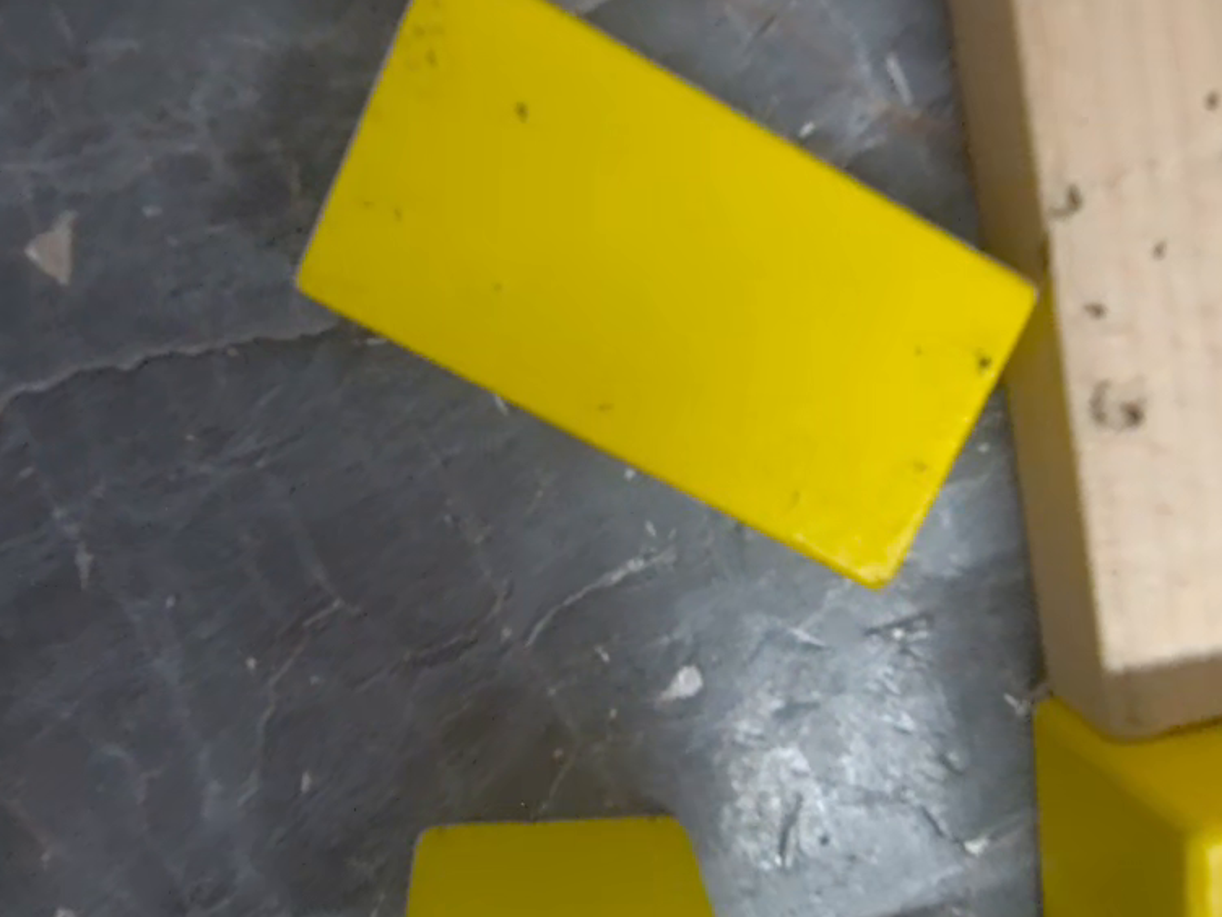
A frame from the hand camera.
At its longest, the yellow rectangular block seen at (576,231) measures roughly 6 centimeters.
